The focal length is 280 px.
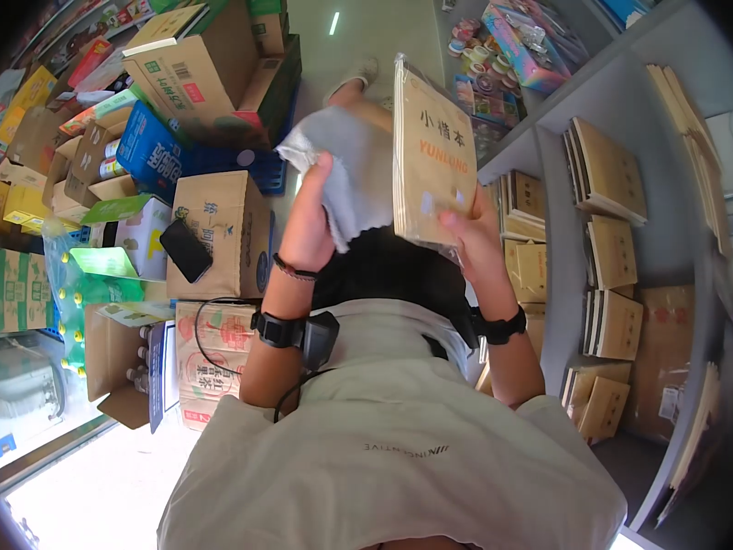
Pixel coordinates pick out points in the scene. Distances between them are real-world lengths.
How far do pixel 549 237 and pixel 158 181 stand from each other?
1.049m

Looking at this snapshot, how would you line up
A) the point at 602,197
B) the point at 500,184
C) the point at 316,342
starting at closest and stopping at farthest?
the point at 316,342, the point at 602,197, the point at 500,184

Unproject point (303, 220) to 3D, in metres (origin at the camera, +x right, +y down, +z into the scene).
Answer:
(-0.056, -0.049, 0.245)

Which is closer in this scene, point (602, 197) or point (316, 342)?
point (316, 342)

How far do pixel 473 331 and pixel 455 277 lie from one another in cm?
8.1

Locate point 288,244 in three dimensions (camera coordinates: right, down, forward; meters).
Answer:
(-0.075, -0.030, 0.264)

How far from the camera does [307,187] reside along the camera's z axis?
230mm

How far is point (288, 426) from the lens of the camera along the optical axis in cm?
25.4

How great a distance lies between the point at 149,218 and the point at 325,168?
540mm

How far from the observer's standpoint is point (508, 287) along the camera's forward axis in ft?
0.988

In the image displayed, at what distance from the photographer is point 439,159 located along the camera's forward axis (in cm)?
25.5

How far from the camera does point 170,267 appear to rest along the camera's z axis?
52.7 cm

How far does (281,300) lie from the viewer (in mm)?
294

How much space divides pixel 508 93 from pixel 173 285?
1.427 meters

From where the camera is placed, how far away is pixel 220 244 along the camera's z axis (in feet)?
1.815

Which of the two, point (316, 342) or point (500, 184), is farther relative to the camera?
point (500, 184)

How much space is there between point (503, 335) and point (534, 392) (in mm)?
118

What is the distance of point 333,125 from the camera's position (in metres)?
0.256

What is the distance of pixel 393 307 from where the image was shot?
1.337ft

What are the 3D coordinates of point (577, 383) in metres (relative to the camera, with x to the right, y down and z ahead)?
(0.398, 0.201, 0.390)

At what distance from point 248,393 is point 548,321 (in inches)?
20.34

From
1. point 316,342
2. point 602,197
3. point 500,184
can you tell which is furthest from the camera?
point 500,184
